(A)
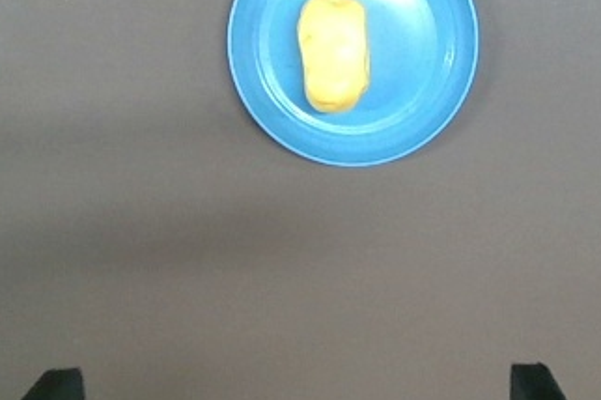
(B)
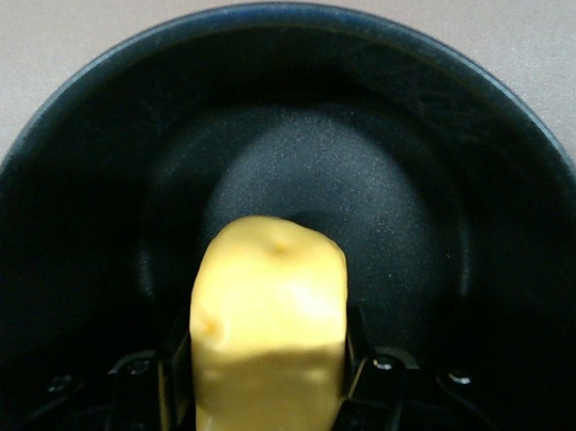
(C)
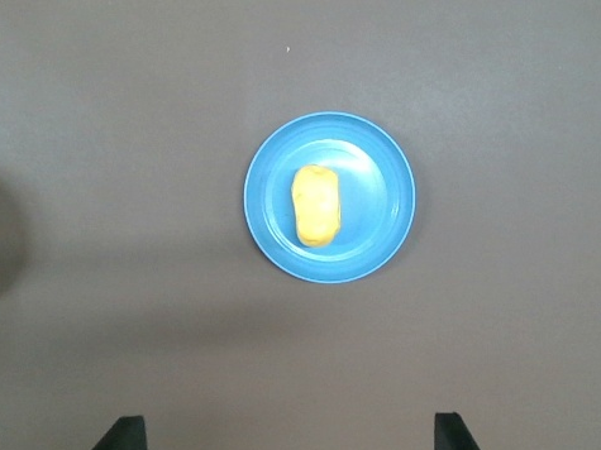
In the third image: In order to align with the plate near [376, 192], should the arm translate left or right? right
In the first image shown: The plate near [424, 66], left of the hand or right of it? right
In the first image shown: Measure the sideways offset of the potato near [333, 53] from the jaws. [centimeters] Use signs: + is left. -0.5
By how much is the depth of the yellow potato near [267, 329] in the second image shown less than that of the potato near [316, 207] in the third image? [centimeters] 41.2
